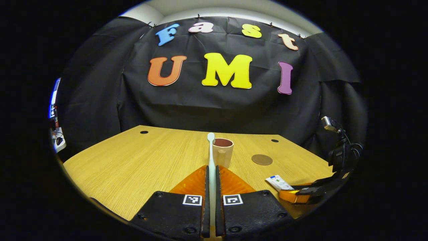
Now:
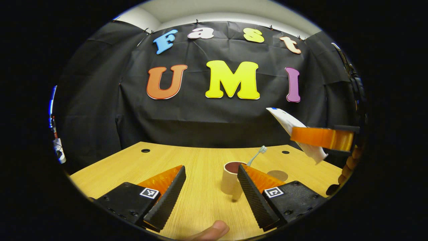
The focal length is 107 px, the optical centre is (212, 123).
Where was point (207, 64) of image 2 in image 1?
[205, 56]
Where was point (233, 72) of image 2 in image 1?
[228, 64]
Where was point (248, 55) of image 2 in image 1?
[244, 49]
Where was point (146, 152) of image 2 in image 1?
[144, 134]
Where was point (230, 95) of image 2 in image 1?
[224, 84]
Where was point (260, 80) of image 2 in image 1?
[254, 72]
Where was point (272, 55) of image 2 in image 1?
[267, 50]
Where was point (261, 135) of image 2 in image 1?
[252, 121]
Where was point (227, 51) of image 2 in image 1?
[225, 44]
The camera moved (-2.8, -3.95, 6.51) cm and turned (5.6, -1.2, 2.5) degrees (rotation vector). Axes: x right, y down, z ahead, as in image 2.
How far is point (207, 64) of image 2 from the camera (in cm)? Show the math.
Match in image 1: (205, 56)
Lens distortion: too large to triangulate
Depth by eye ≈ 61.4 cm
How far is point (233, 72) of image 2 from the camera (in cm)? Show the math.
Match in image 1: (228, 64)
Lens distortion: too large to triangulate
Depth by eye ≈ 61.8 cm
